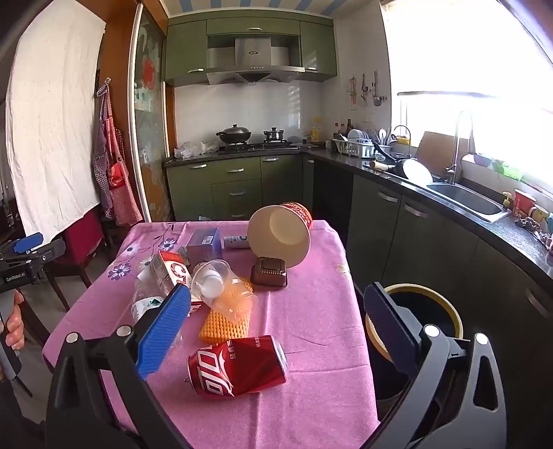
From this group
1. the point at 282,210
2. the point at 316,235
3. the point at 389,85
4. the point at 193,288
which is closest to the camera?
the point at 193,288

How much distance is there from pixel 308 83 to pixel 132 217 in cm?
232.6

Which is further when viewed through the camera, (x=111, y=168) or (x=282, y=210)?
(x=111, y=168)

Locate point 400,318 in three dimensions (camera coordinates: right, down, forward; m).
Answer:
(0.052, 0.037, 0.070)

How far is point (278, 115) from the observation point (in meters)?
2.203

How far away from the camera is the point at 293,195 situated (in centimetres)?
208.9

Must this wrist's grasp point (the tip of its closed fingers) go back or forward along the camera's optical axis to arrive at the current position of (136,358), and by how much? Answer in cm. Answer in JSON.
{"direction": "back", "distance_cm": 7.2}

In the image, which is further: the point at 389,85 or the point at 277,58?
the point at 277,58

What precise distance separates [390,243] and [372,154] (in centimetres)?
81.9

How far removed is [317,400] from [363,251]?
3.511 feet

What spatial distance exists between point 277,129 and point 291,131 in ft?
0.565

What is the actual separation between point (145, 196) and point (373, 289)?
1532mm

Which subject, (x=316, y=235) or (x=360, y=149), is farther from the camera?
(x=360, y=149)

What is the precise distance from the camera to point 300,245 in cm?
42.4

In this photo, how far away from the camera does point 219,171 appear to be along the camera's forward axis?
1.841m

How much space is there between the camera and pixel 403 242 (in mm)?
809

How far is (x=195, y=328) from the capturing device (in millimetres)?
303

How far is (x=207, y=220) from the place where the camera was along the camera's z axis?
179.9 cm

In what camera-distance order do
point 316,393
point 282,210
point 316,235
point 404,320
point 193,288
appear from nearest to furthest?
point 404,320 → point 316,393 → point 193,288 → point 282,210 → point 316,235

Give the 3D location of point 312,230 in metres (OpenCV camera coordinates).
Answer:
(0.104, 0.007, 0.565)

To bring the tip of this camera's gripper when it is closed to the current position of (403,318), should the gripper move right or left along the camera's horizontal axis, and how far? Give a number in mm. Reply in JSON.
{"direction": "right", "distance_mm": 52}

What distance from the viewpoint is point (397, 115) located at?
1334 millimetres

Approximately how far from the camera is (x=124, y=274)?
0.422 m

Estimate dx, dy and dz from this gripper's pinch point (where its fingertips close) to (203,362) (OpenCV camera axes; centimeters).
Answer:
(-8.0, 11.2, 6.3)

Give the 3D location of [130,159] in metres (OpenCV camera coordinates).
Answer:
(-0.941, -0.452, 1.111)

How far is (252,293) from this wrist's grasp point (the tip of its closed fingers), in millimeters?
248

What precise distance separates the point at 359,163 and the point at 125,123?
5.003ft
